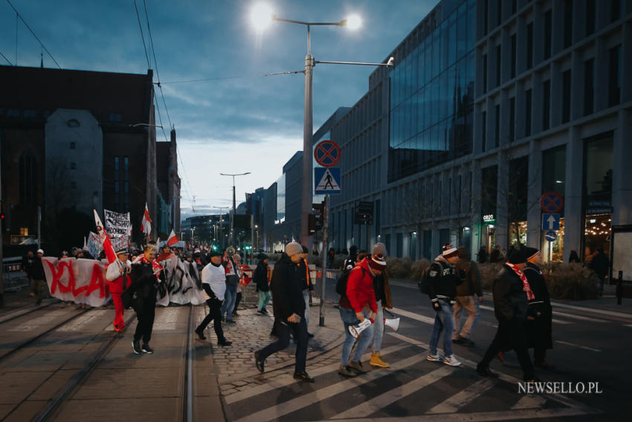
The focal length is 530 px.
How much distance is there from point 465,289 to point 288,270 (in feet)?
12.9

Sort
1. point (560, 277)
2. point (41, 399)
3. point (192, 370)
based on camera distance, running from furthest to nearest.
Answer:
1. point (560, 277)
2. point (192, 370)
3. point (41, 399)

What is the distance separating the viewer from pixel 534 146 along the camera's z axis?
28.7m

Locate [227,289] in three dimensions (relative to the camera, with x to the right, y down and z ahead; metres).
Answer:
(-2.07, 1.84, 12.42)

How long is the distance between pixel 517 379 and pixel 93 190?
7191 centimetres

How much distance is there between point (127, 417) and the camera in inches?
205

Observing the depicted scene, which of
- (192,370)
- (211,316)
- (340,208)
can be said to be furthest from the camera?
(340,208)

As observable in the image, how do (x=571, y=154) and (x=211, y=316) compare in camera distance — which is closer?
(x=211, y=316)

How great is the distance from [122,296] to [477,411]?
5.81m

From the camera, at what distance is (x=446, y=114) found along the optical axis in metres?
39.4

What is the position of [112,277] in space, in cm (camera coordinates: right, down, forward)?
(-356, 117, 925)

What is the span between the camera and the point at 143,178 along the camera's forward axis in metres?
75.1

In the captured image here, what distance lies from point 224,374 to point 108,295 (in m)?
9.84

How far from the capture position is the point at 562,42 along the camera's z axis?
1061 inches

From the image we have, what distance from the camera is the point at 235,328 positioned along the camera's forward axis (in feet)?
37.0

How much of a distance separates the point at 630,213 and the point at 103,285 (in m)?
21.0

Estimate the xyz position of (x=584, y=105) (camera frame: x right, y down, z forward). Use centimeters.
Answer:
(1290, -508, 2542)

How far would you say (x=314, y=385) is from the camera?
21.4 feet

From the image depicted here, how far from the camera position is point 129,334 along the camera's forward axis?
10.5 metres

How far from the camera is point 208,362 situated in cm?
779

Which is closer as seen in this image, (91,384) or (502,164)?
(91,384)

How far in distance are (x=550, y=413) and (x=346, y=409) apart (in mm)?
2073
